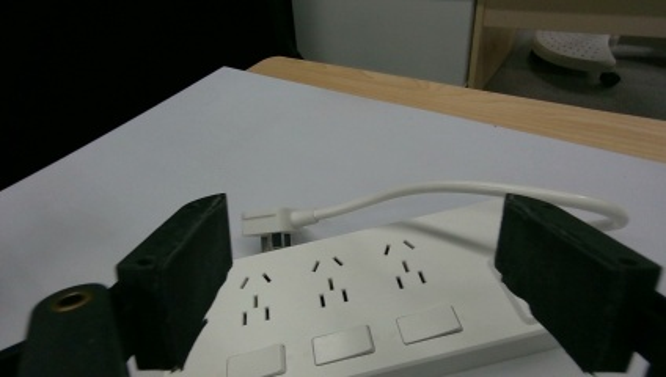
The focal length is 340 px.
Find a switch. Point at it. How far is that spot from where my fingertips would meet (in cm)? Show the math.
Where the fingertips would meet: at (359, 214), depth ≈ 11.2 cm
Switch: at (426, 325), depth ≈ 16.8 cm
Ahead = object depth − fingertip depth = 16.8 − 11.2 = 5.6 cm
Right of the fingertips ≈ 3.8 cm
Down from the fingertips ≈ 5.9 cm
Distance = √(ahead² + right² + down²) = √(5.6² + 3.8² + 5.9²) = 9.0 cm
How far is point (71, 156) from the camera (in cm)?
39.2
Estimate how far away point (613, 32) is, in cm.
99.3
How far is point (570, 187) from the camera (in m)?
0.25
